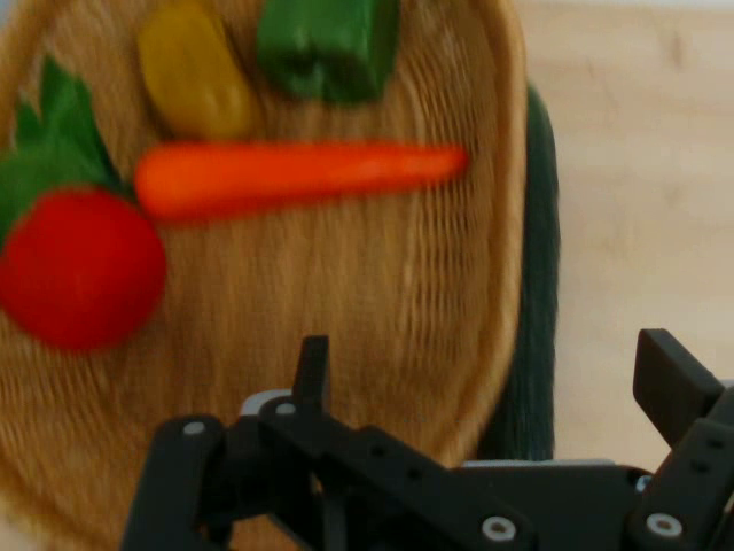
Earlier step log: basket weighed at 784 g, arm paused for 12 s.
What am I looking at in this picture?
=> A robot gripper is over a woven basket holding a carrot, a red tomato-like item and other colorful produce, with a long dark green object beside it on a light wooden surface.
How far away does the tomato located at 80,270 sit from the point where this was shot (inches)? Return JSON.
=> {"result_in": 12.9}
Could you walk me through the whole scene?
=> A woven basket sits on a pale wooden surface and holds an orange-red carrot, a round red item with green leaves near it, a yellowish item and a green blocky one. A long dark green object lies along the basket's right side. The black jaws of a gripper reach in from the bottom of the view.
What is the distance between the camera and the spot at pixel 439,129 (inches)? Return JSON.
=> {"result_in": 15.1}
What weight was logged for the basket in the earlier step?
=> The basket was logged at 784 g.
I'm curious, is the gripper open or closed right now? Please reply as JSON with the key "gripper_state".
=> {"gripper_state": "open"}
